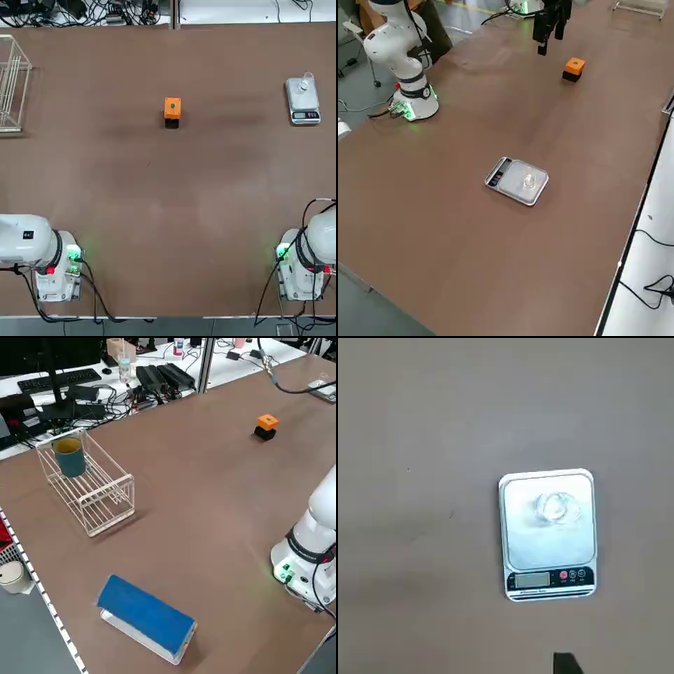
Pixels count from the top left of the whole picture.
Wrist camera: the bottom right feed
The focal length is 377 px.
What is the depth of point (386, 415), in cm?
58.2
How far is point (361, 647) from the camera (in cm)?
62.3
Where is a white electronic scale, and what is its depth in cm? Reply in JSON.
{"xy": [547, 537], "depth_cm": 57.8}
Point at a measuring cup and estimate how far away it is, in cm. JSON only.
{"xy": [556, 507], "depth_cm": 56.8}
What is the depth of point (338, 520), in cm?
60.0
